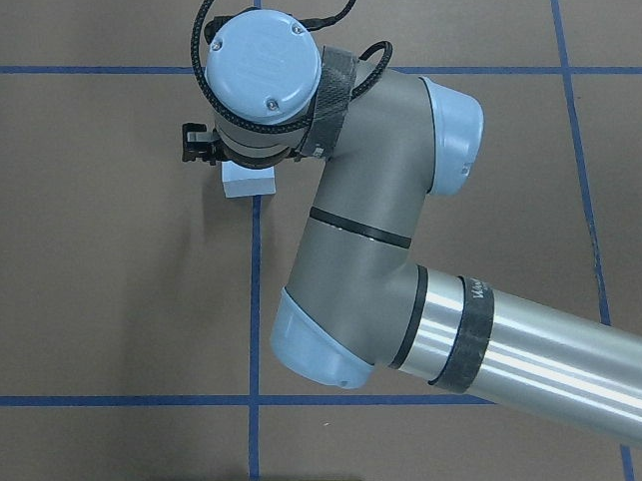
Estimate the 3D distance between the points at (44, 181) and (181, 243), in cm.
18.7
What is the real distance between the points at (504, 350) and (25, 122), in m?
0.638
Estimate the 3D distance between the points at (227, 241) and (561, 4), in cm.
54.9
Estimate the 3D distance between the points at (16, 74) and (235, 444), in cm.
52.4
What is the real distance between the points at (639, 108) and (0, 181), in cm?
80.1
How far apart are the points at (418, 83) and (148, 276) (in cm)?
44.7
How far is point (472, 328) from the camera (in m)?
0.459
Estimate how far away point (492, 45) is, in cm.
91.8
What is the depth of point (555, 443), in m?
0.744
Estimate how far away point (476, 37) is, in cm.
92.6
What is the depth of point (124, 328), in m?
0.785
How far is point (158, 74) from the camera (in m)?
0.897
